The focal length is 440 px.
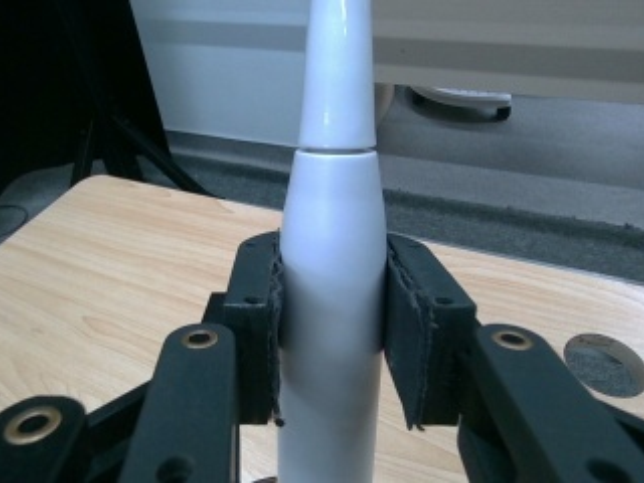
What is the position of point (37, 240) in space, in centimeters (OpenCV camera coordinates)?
(-29.5, -0.1, 43.1)

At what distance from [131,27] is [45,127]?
38.3cm

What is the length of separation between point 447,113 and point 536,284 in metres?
1.445

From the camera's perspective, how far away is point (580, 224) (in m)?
1.218

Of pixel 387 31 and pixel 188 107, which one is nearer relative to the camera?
pixel 387 31

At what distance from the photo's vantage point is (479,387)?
0.069 m

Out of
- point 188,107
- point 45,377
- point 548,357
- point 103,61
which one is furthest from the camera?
point 188,107

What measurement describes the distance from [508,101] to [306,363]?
67.68 inches

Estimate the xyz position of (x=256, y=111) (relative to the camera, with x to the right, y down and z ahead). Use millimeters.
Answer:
(-213, -418, 1397)

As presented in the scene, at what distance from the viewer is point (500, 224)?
48.47 inches

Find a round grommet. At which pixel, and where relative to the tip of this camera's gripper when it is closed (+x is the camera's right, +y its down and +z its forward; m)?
(606,363), offset (0.200, 0.080, 0.210)

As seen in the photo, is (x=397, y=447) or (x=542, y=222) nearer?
(x=397, y=447)

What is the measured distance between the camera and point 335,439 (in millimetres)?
96

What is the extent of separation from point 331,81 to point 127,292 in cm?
34.8

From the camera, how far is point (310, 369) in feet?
0.302

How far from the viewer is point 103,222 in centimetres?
44.7

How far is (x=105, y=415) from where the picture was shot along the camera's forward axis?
0.201 feet

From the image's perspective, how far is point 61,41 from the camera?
1010 millimetres
